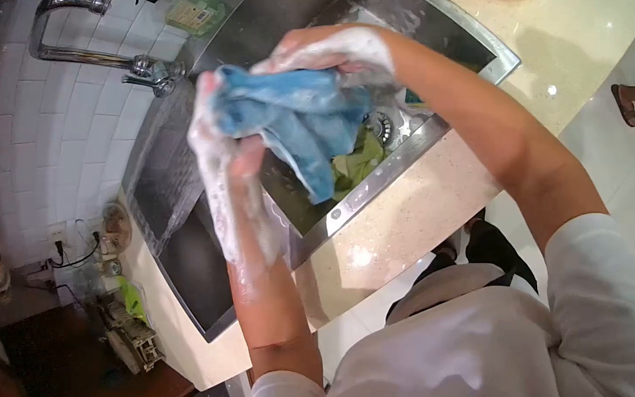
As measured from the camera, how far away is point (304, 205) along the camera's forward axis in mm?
531

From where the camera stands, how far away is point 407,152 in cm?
30.6

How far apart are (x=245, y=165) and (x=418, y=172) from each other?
0.644 feet

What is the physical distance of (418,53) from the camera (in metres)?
0.193

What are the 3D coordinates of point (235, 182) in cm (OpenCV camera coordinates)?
(-8.2, -1.6, 26.2)

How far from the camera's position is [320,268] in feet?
1.232

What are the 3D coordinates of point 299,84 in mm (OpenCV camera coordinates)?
(-20, -112, 248)

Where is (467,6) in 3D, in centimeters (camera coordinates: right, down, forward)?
(18.8, -25.8, 24.4)

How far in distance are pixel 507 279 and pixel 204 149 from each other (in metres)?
0.417

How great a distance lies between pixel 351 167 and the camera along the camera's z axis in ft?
1.596

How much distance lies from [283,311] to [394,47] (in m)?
0.291

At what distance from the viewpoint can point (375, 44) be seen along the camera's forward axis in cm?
20.2

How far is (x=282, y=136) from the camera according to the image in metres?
0.294

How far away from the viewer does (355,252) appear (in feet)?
1.149

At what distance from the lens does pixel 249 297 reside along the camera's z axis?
0.912 ft

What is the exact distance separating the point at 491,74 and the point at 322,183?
261 mm
